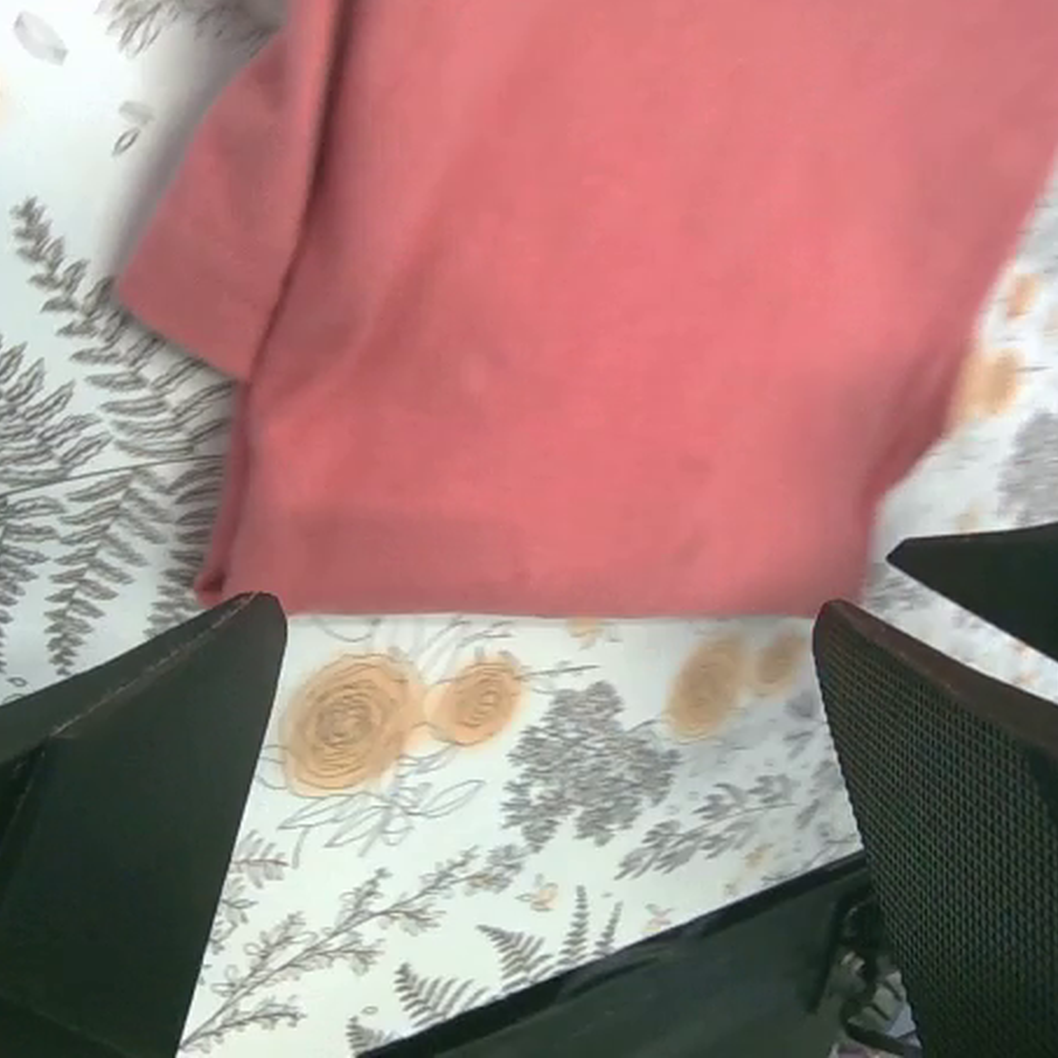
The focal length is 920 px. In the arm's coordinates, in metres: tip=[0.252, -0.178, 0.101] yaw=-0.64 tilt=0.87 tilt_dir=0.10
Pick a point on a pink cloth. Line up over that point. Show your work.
Pink cloth: at (592, 251)
Where the gripper would land: (347, 517)
Offset right in the image ≈ 0.068 m
Offset up in the image ≈ 0.052 m
Image right, in the arm's axes = (cos(yaw), sin(yaw)) = (cos(-0.64), sin(-0.64)) = (0.802, -0.597)
Image up, in the arm's axes = (-sin(yaw), cos(yaw)) = (0.597, 0.802)
Move = offset right * image right + offset up * image up = 0.068 * (0.802, -0.597) + 0.052 * (0.597, 0.802) = (0.086, 0.001) m
Goal = tip + move = (0.252, -0.178) + (0.086, 0.001) = (0.338, -0.177) m
Distance to move = sqrt(0.086^2 + 0.001^2) = 0.086 m
Lined up to begin with (within 0.02 m)? 0.086 >= 0.02, so no
